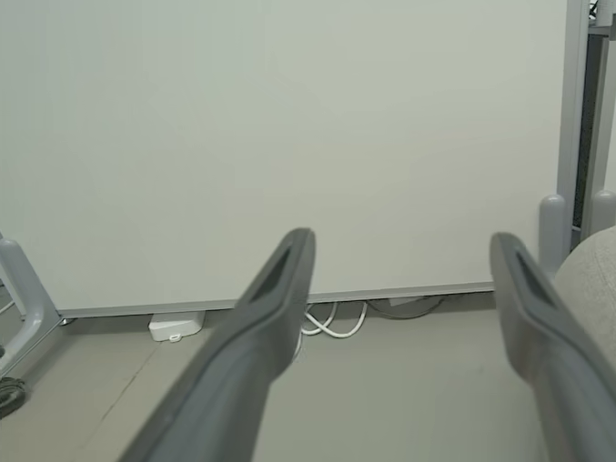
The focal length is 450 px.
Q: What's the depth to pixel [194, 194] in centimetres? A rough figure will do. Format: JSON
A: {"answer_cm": 78}
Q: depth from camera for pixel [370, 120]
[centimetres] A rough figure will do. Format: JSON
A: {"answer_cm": 65}
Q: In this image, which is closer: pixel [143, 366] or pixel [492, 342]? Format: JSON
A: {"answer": "pixel [492, 342]"}
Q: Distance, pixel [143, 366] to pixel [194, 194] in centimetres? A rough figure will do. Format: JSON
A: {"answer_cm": 35}
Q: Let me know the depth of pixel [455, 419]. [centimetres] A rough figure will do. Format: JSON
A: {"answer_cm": 62}
